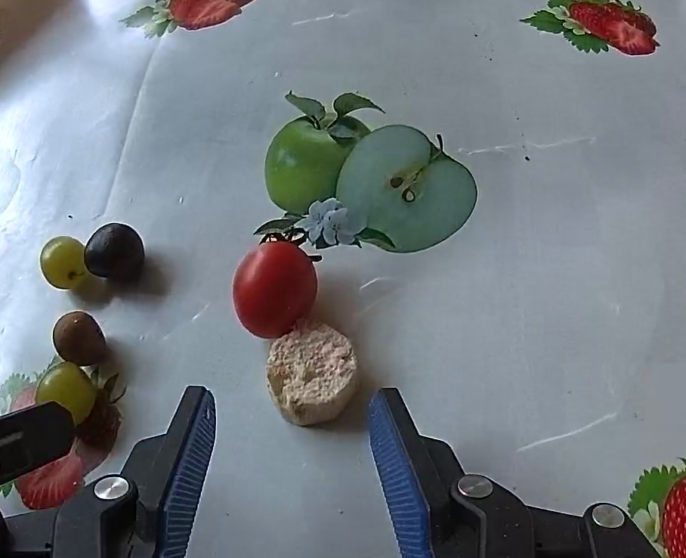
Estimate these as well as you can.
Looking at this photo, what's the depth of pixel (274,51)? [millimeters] Somewhere near 230 millimeters.
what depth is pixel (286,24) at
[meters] The camera is 0.238 meters from pixel (286,24).
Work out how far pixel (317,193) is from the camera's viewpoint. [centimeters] 19.3 centimeters from the camera.
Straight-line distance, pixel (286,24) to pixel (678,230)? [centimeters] ~22.8 centimeters
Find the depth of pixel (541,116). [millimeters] Approximately 197 millimeters.
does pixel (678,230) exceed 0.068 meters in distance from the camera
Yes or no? yes
